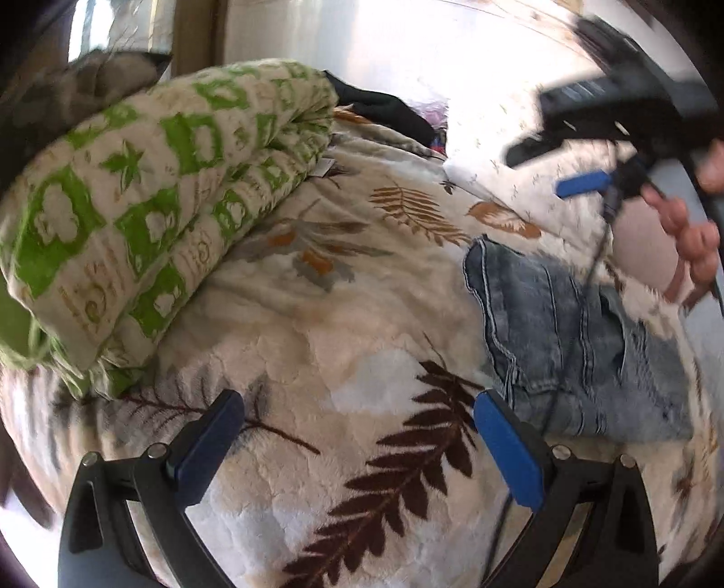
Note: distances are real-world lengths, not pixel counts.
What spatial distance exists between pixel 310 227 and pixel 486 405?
225mm

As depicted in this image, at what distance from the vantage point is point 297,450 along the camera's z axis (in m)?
0.13

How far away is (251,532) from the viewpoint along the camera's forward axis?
0.313 ft

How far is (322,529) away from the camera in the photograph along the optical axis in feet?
0.34

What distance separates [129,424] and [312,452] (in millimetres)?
114

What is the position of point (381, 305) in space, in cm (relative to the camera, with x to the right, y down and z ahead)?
(1.8, -0.3, 20.0)

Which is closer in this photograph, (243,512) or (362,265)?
(243,512)

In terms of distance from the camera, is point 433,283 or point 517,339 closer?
point 517,339

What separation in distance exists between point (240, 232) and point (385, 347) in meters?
0.15

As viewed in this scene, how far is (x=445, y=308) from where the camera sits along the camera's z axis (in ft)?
0.73

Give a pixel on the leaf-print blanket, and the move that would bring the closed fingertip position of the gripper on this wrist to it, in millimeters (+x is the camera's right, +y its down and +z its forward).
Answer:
[362,326], offset (4, -25, 45)

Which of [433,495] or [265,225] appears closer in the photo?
[433,495]

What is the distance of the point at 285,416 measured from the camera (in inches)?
5.47

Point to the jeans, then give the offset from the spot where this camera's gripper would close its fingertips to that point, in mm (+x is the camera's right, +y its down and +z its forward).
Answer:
(575, 344), offset (179, -7, 44)

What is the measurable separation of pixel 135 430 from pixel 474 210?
46.5 cm

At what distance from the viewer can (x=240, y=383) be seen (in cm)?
14.6

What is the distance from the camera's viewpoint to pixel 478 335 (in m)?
0.21

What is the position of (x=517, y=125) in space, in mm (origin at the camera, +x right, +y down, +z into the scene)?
(287, -330, 352)

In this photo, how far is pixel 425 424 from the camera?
144mm
